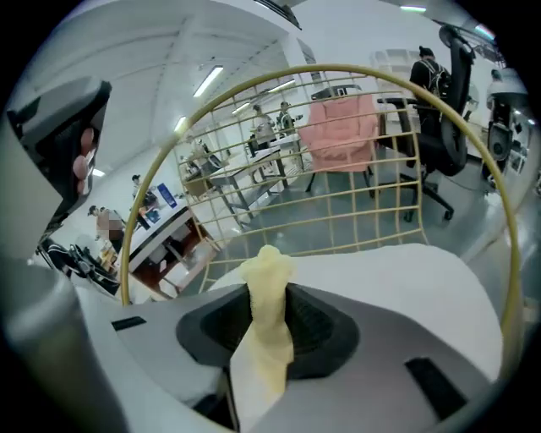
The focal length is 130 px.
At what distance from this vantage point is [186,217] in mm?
748

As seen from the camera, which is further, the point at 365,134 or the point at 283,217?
the point at 283,217

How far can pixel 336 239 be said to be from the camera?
760 millimetres

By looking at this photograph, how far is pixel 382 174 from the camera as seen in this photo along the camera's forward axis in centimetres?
107.8

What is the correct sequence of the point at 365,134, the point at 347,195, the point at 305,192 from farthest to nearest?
the point at 305,192, the point at 347,195, the point at 365,134

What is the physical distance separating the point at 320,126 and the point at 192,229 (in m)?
1.62

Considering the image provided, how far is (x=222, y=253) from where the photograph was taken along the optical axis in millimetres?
935

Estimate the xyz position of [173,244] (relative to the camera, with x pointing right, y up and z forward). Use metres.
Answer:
(-0.842, -0.231, 0.926)

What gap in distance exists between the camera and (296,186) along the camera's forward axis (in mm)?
1474

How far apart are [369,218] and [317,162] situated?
2.018ft

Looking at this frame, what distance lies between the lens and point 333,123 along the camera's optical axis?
104.0 centimetres

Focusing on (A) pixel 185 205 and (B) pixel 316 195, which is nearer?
(A) pixel 185 205

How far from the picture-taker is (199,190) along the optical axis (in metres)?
3.18

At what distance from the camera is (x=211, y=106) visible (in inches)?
6.07

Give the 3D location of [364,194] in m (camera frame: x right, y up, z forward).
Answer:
(0.820, 0.211, 0.951)

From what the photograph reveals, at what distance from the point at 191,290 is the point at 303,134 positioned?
1.45 meters

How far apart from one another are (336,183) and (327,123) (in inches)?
25.43
